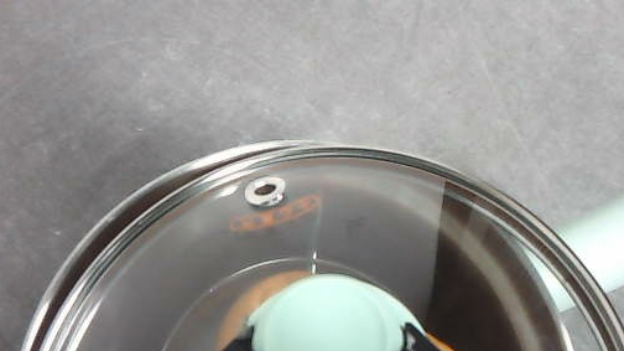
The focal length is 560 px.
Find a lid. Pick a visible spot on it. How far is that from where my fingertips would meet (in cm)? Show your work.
Where the fingertips would meet: pixel (333, 344), depth ≈ 12.3 cm
Lid: pixel (431, 246), depth ≈ 18.7 cm
Forward = object depth - fingertip depth = 18.7 - 12.3 = 6.4 cm
Right of the fingertips ≈ 3.3 cm
Down from the fingertips ≈ -1.7 cm
Distance = √(forward² + right² + down²) = √(6.4² + 3.3² + (-1.7)²) = 7.4 cm
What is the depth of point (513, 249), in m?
0.18
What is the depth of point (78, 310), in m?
0.16
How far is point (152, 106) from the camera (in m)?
0.36
